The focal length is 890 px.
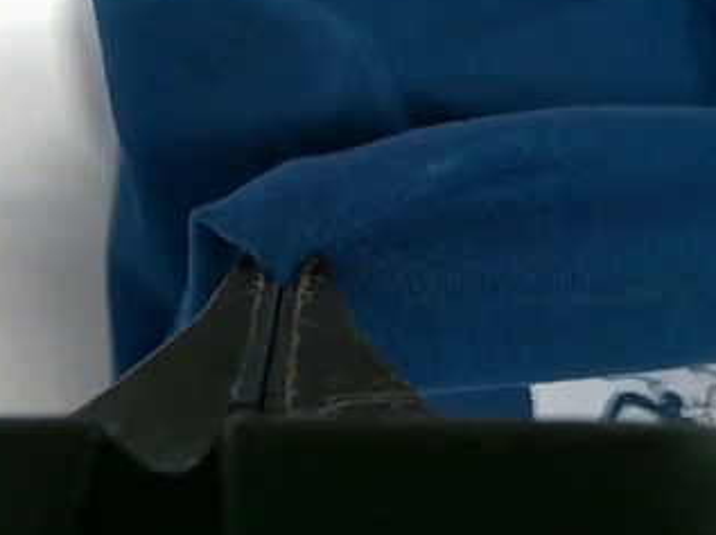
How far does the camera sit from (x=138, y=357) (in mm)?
97

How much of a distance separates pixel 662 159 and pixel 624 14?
0.105 m

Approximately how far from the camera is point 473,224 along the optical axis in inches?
6.37

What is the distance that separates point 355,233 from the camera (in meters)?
0.149

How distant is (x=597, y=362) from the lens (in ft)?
0.572

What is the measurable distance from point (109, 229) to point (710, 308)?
0.149 m

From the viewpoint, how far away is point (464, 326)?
160 millimetres

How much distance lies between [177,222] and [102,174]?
0.026 m

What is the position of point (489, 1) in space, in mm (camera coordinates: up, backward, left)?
(76, -247, -37)

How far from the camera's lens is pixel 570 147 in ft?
0.555

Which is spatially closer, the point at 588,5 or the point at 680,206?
the point at 680,206

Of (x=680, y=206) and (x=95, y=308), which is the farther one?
(x=95, y=308)

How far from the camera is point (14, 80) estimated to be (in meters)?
0.216

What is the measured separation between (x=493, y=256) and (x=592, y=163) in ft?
0.092

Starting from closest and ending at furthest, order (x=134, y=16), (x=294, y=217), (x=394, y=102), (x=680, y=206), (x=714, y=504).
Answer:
1. (x=714, y=504)
2. (x=294, y=217)
3. (x=680, y=206)
4. (x=134, y=16)
5. (x=394, y=102)

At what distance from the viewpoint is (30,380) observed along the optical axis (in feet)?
0.794

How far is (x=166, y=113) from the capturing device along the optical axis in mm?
217

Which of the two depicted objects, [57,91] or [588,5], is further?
[588,5]

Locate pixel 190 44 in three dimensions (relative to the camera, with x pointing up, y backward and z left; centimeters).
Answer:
(5.6, -21.5, 4.2)

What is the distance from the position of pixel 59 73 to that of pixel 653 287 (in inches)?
5.89

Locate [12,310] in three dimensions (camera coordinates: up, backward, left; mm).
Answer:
(-11, -234, 92)

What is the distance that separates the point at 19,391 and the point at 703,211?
17.9cm

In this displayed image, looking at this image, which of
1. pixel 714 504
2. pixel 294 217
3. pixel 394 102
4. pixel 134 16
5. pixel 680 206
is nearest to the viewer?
pixel 714 504
